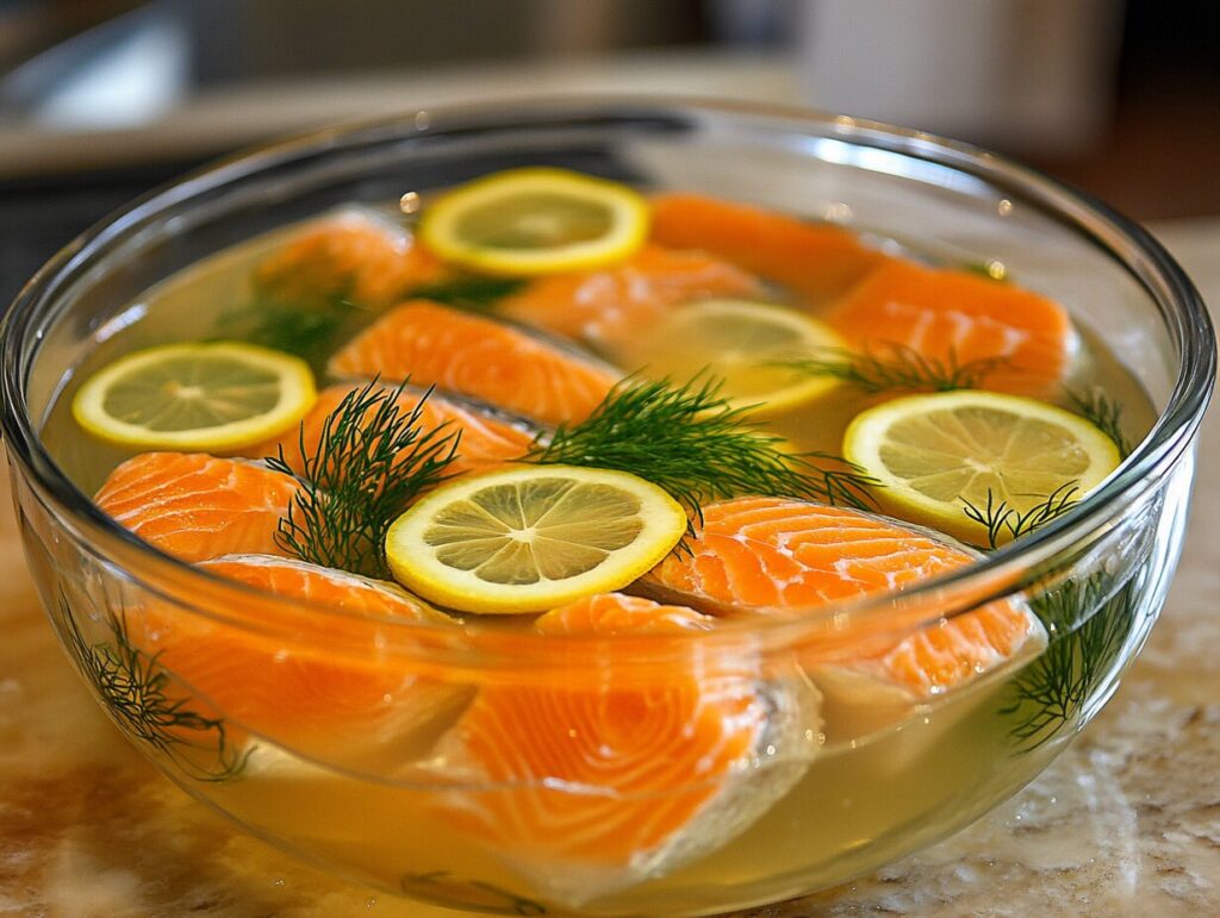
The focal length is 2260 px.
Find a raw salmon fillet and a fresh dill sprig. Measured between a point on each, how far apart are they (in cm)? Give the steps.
Raw salmon fillet: at (616, 751), depth ≈ 38.3 cm
Fresh dill sprig: at (696, 449), depth ≈ 46.7 cm
Offset in the image plane ≈ 5.4 cm
Depth offset = 46.7 - 38.3 = 8.4 cm
Straight-line distance = √(offset in the image plane² + depth offset²) = √(5.4² + 8.4²) = 10.0 cm
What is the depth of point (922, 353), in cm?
52.0
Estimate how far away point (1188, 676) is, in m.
0.491
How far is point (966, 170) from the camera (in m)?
0.573
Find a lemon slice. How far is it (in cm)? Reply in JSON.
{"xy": [531, 537], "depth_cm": 43.2}
